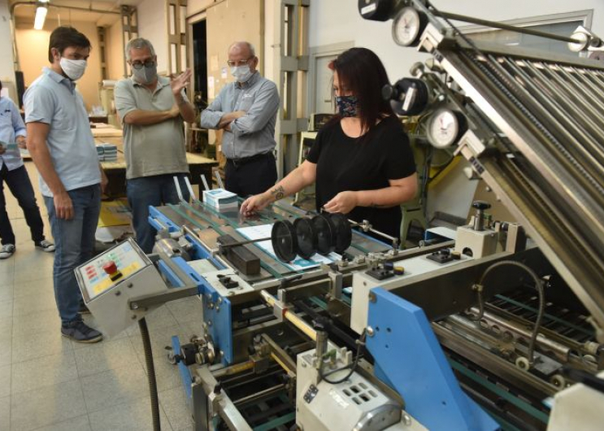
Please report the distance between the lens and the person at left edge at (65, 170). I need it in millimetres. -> 3273 mm.
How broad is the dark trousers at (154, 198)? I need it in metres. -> 0.413 m.
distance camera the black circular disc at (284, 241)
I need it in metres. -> 2.315 m.
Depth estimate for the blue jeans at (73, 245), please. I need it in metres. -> 3.345 m.
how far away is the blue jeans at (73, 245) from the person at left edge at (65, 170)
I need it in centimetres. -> 41.5 cm.
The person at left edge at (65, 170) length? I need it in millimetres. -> 1670 mm.
